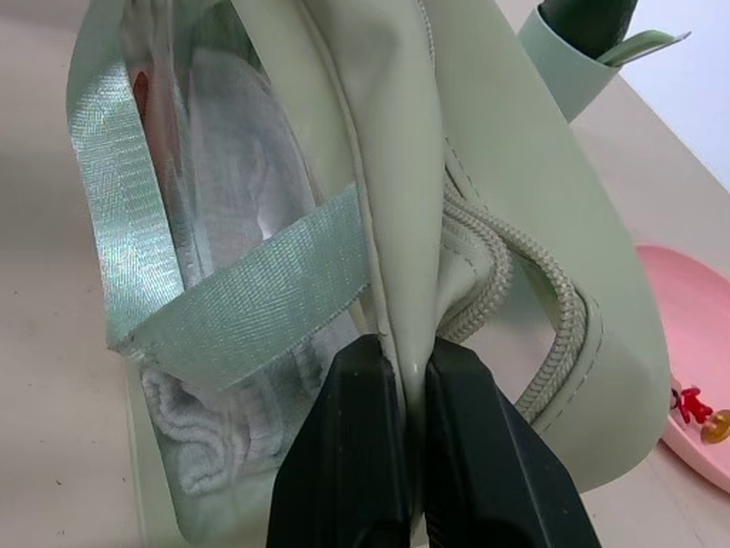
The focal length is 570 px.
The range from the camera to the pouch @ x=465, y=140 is 12.1cm.
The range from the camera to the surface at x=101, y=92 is 15.7cm.
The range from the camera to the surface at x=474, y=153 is 12.0cm.
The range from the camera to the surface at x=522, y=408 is 9.4cm.
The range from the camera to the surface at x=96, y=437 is 19.9cm.
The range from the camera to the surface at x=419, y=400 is 7.9cm.
